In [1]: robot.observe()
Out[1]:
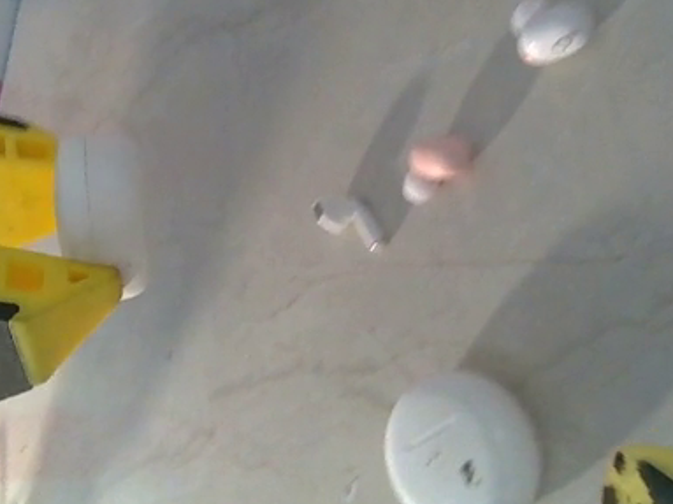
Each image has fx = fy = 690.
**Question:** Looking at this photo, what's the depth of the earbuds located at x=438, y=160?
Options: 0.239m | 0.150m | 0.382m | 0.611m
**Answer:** 0.239m

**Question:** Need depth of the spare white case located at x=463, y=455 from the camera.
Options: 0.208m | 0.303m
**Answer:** 0.208m

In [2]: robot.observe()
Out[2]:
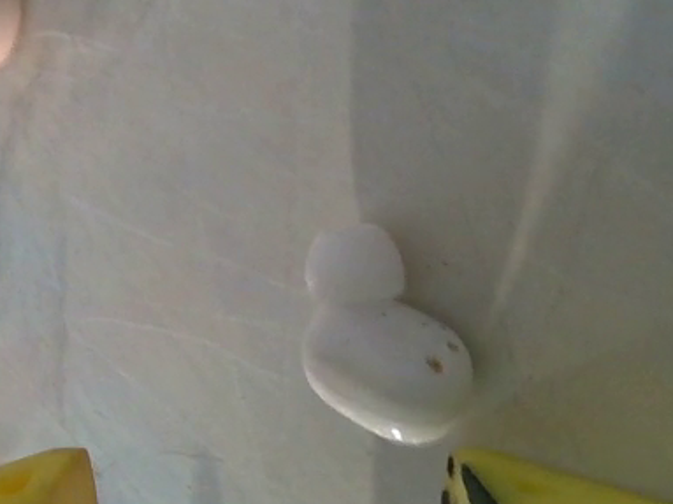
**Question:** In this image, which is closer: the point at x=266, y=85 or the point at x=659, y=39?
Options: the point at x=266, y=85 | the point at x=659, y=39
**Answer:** the point at x=659, y=39

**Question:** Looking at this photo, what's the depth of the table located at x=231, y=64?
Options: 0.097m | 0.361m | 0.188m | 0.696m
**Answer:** 0.097m

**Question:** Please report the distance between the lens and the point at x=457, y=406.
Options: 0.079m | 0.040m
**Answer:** 0.079m

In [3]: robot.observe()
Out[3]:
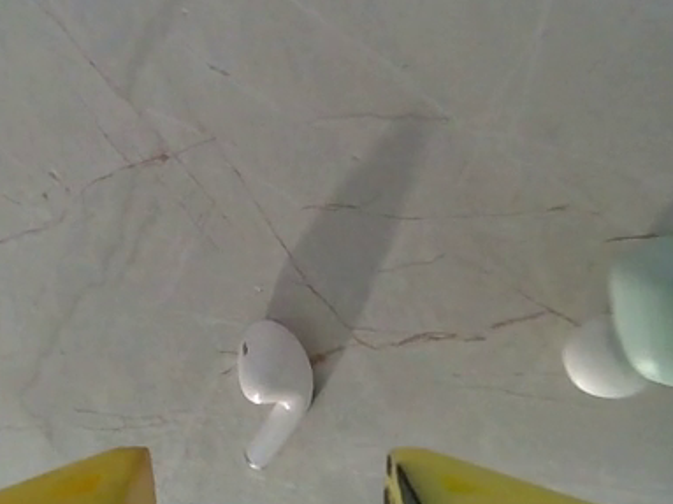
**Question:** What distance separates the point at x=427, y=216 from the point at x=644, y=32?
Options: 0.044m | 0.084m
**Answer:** 0.044m

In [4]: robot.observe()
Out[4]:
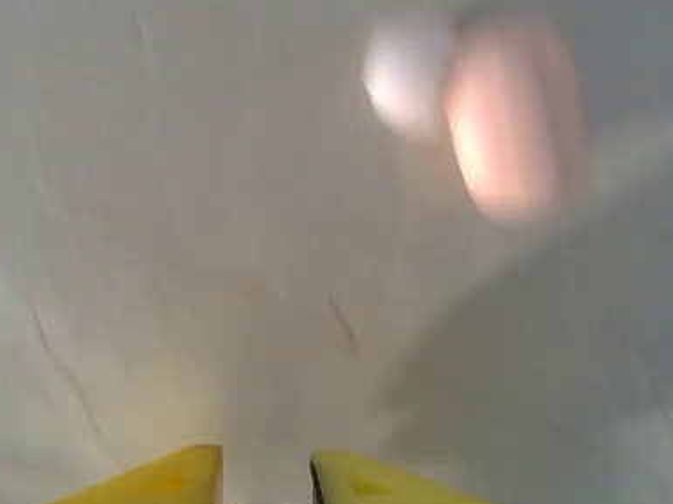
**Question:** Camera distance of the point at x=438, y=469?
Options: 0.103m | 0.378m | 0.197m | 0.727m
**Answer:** 0.103m

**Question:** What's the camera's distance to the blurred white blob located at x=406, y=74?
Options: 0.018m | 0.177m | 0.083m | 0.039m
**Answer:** 0.083m

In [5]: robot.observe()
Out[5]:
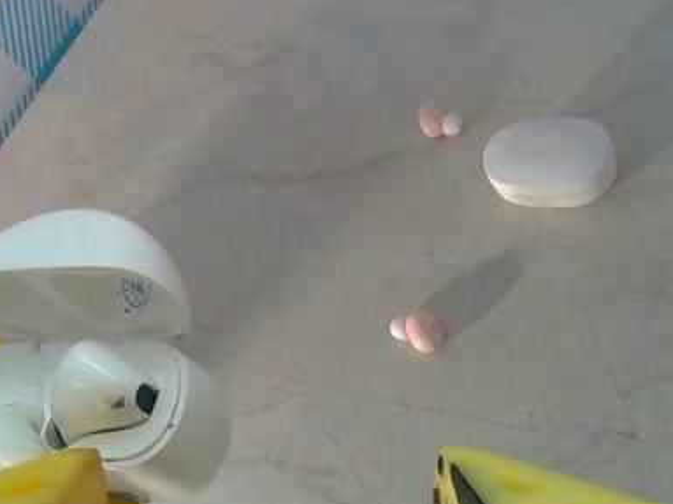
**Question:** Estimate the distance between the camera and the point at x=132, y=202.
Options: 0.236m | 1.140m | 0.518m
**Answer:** 0.518m

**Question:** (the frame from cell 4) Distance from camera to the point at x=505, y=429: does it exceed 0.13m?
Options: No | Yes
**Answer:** No

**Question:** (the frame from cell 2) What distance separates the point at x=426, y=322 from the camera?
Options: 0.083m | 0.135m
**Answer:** 0.083m

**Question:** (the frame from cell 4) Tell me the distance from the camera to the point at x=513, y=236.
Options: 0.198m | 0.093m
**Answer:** 0.093m

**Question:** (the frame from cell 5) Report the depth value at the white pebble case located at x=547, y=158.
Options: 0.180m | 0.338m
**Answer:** 0.338m

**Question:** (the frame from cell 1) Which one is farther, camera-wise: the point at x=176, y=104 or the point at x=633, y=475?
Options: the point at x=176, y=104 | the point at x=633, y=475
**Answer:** the point at x=176, y=104

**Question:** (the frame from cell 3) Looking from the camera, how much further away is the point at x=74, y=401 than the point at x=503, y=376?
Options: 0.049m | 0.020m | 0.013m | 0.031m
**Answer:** 0.049m

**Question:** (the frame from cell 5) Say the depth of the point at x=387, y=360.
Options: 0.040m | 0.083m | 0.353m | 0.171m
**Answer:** 0.353m

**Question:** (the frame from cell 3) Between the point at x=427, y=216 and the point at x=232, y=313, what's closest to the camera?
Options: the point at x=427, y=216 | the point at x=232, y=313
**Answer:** the point at x=427, y=216

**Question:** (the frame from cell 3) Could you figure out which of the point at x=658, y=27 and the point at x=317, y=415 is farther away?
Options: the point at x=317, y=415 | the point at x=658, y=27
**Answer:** the point at x=317, y=415

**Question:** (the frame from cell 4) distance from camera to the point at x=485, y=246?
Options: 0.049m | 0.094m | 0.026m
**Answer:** 0.094m

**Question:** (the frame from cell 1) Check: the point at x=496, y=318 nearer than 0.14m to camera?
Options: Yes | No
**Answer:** No

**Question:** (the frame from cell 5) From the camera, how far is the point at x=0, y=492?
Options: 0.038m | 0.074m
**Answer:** 0.074m

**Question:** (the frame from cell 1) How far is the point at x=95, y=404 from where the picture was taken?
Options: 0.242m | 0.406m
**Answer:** 0.406m

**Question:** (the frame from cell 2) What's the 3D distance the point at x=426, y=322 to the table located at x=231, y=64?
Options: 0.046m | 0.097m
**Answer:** 0.046m

